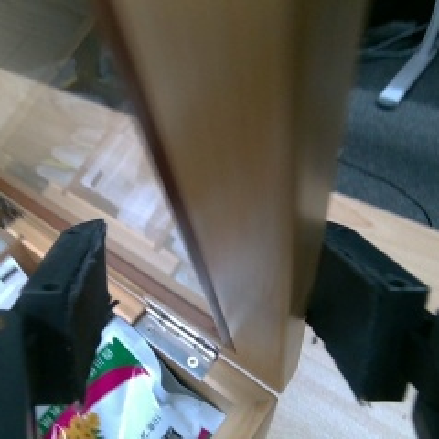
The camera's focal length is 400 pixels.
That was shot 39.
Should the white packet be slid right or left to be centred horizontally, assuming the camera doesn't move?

Right.

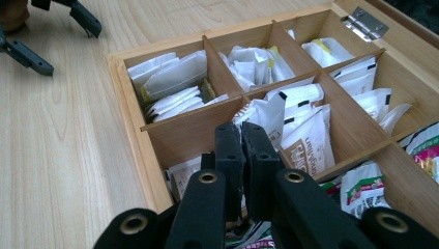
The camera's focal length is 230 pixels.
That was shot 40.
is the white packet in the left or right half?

Right.

